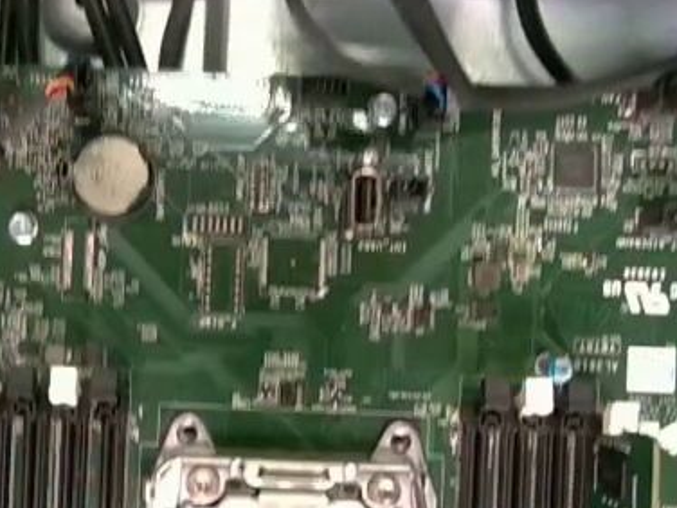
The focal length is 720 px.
I need to know: is the thin silvery windowed cpu cover @ x=283, y=480 over 30 cm from the camera?
Answer: no
Guess how far point x=269, y=0 is from the lens.
Answer: about 21.2 cm
Measure how far the thin silvery windowed cpu cover @ x=283, y=480 and point x=269, y=0 are from each other.
Answer: about 13.5 cm
need distance point x=265, y=40 to point x=234, y=78
Answer: about 2.3 cm
point x=94, y=235 further than 40 cm from cam
Answer: no
Estimate how far from the lens point x=315, y=101 is.
Answer: about 19.5 cm
Could you estimate how far point x=234, y=78 is from the camera?
Answer: about 19.4 cm
What depth does the camera see point x=274, y=191 at?
Answer: about 19.1 cm
